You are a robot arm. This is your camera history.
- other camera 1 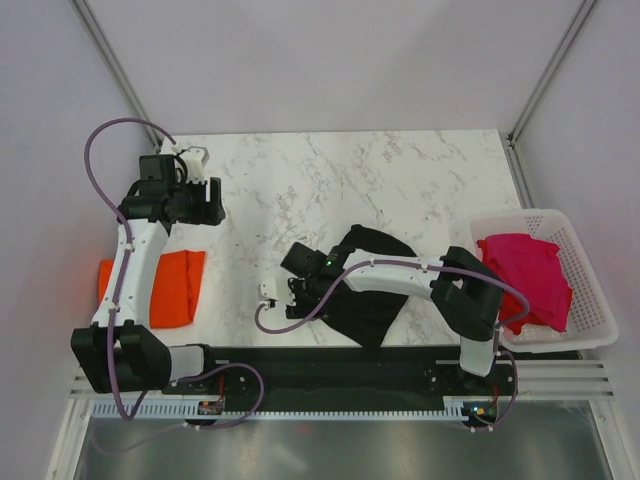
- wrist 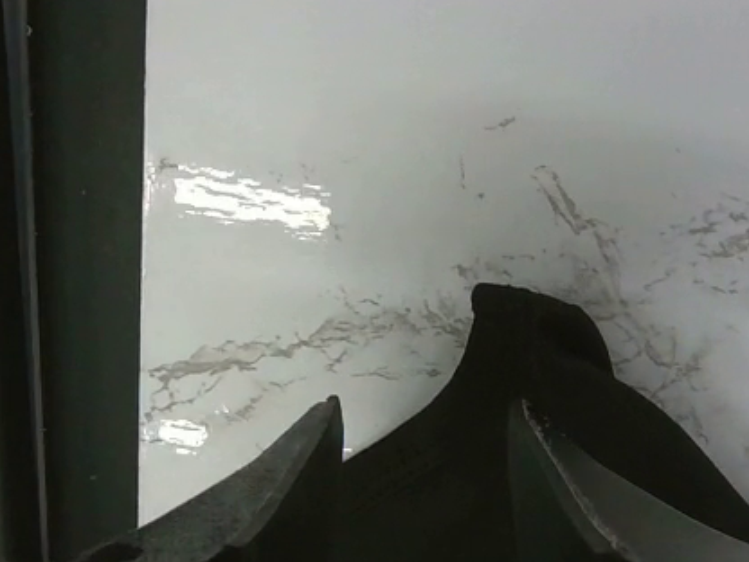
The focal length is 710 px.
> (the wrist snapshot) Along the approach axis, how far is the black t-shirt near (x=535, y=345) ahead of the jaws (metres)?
0.019
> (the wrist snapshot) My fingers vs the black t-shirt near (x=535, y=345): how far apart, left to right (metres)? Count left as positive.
-0.025
